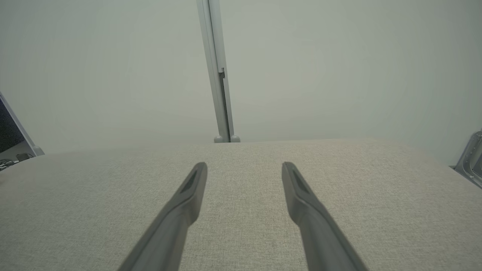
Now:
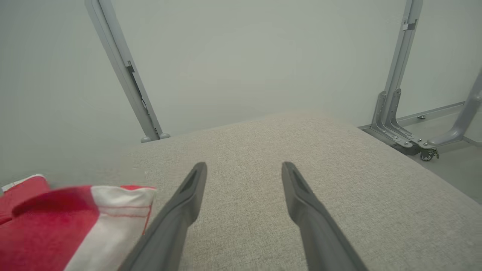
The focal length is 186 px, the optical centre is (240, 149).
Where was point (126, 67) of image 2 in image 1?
[219, 73]
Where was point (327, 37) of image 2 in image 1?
[424, 65]
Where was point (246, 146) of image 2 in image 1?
[335, 167]
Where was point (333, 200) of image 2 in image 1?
[437, 242]
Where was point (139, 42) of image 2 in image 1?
[236, 53]
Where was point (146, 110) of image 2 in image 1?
[225, 112]
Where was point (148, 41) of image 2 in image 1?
[243, 53]
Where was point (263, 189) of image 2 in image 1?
[360, 214]
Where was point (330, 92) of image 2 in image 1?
[415, 123]
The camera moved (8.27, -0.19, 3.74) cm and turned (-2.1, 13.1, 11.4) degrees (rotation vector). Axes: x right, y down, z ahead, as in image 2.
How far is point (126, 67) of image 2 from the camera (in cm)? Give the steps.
Match in image 1: (219, 73)
Lens distortion: small
Without the rotation = (219, 73) rotated by (2.1, -13.1, -11.4) degrees = (157, 70)
Shift in x = 157 - 126 = 31 px
Pixels from centre = 157 - 240 = -83 px
Depth = (focal length * move right - pixels from centre * move ahead) / shift = (186 * 8.27 - (-83) * 3.74) / 31 = (1538.22 - (-310.42)) / 31 = 1848.64 / 31 = 59.6 cm
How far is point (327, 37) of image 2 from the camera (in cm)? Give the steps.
Match in image 1: (424, 65)
Lens distortion: too large to triangulate
Depth by eye ~ 65.3 cm
